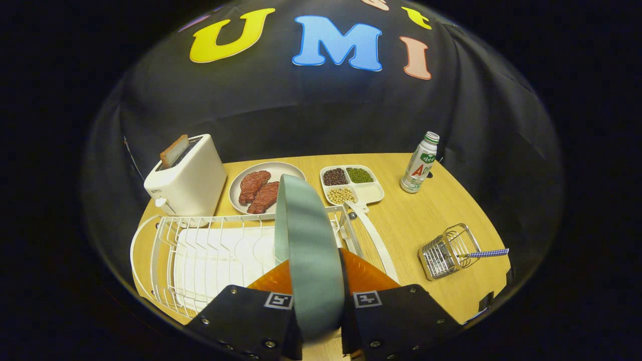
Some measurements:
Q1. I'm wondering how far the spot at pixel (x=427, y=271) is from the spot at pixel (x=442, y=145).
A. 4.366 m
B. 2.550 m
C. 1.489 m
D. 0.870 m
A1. D.

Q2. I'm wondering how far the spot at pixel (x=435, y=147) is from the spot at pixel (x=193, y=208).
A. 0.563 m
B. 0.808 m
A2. A.

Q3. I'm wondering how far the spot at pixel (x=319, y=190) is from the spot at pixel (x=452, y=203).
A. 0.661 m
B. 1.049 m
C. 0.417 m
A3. C.

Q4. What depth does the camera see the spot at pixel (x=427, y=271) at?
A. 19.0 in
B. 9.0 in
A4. B.

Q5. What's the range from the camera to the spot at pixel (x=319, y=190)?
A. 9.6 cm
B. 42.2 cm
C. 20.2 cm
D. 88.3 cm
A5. B.

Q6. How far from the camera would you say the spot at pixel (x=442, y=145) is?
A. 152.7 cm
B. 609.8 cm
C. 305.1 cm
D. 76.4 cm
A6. D.

